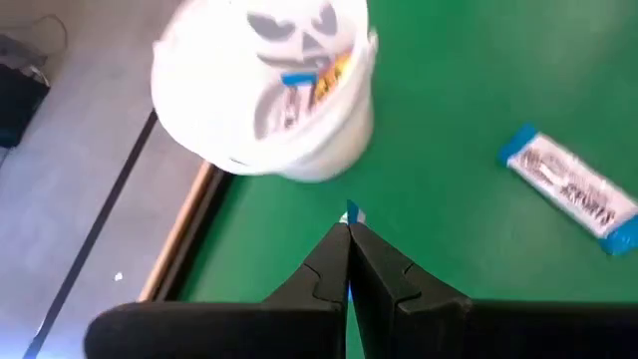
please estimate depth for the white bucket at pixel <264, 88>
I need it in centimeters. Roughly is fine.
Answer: ~30 cm
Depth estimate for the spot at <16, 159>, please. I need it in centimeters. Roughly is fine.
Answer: ~204 cm
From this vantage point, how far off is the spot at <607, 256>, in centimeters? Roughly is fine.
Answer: ~20 cm
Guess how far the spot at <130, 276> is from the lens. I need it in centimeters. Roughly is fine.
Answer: ~145 cm
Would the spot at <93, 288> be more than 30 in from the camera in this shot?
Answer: yes
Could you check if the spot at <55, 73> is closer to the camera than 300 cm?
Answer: yes
